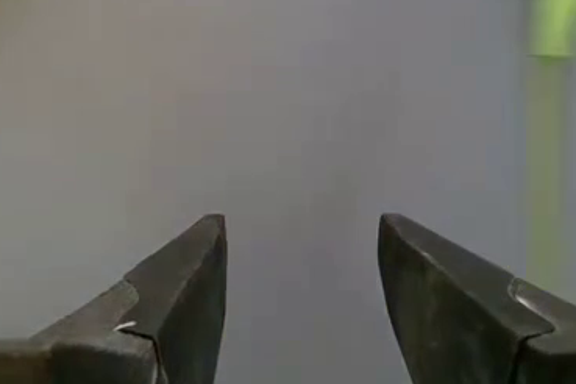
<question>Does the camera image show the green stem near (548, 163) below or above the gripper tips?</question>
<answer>Above.</answer>
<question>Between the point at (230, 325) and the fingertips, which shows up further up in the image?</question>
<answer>The fingertips.</answer>
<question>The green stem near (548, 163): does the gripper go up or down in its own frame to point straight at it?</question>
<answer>Down.</answer>
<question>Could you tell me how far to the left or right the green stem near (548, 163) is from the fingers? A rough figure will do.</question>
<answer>Right 0.11 meters.</answer>
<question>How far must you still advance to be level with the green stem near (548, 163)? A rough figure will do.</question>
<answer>Roughly 0.10 meters.</answer>
